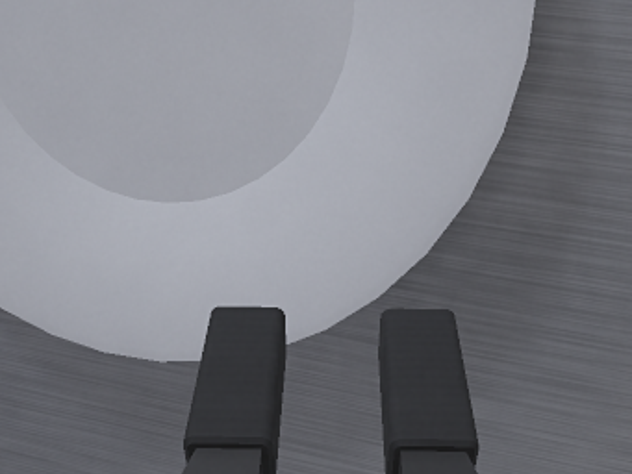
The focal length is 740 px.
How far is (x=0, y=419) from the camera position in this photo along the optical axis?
0.214 m

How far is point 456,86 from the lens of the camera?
0.145 meters

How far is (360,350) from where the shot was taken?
180 mm

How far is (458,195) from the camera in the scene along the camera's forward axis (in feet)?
0.486

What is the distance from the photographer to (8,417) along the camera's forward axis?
0.699 ft

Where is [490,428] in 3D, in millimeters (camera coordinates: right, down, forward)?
(42, 47, 176)

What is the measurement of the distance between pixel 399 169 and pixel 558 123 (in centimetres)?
3.5

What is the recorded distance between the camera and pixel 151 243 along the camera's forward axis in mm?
177

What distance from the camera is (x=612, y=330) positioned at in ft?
0.535

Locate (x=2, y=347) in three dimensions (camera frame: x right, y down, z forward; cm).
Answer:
(-8.7, 3.1, 20.7)

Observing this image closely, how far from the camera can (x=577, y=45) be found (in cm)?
15.1

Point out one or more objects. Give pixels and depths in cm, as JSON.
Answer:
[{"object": "plate", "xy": [186, 112], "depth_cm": 17.1}]

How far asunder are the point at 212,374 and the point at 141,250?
10.2cm
